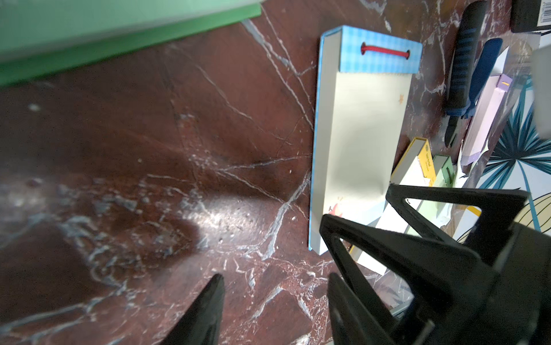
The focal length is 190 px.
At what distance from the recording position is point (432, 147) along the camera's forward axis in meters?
0.271

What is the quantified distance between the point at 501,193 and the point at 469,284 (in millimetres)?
103

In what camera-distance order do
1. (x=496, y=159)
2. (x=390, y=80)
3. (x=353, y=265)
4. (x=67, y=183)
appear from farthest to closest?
(x=496, y=159), (x=390, y=80), (x=353, y=265), (x=67, y=183)

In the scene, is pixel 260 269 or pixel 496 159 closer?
pixel 260 269

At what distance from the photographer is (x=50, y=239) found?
0.071 m

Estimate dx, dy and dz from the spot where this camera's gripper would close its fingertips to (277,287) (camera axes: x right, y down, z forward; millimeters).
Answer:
(2, 37, 62)

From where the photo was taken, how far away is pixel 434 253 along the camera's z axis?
7.7cm

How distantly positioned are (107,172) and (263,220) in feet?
0.274

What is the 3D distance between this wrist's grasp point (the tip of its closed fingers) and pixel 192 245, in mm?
47

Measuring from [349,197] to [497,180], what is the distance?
77.1 cm

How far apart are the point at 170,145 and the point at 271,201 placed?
0.220 feet

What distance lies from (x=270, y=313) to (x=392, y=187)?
0.483 feet

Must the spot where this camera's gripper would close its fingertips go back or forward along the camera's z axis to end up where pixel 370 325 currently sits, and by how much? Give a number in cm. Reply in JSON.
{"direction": "back", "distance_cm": 3.2}

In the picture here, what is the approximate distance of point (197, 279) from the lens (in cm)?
11.2

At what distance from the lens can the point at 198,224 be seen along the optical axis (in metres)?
0.102

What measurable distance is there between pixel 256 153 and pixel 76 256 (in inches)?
3.42

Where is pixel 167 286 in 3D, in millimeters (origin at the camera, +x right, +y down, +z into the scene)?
(-57, 57, 102)

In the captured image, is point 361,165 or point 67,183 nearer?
point 67,183

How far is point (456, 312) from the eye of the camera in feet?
0.200

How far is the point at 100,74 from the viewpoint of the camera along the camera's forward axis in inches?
2.60

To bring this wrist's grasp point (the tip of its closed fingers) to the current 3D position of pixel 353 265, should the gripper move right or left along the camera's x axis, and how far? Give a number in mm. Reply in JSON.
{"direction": "right", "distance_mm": 47}

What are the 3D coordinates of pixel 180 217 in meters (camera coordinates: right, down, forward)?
(-0.047, 0.021, 0.096)

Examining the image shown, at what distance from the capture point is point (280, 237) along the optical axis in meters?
0.142

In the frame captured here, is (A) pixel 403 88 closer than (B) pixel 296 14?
No

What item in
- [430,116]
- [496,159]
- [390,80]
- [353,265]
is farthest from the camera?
[496,159]

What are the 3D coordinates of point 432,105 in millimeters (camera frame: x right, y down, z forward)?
(190, -75, 232)

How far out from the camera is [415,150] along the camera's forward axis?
8.38 inches
